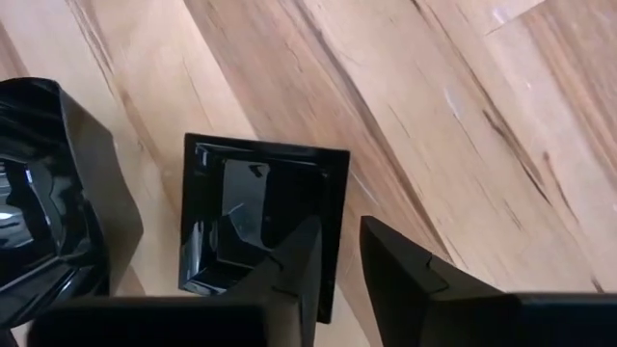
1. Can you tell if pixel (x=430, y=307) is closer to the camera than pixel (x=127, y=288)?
yes
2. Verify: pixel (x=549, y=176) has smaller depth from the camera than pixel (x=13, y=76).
yes
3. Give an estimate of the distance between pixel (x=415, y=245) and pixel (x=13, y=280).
approx 171 mm
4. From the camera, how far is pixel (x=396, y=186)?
Somewhere near 117 mm.
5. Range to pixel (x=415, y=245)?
Somewhere near 81 mm.
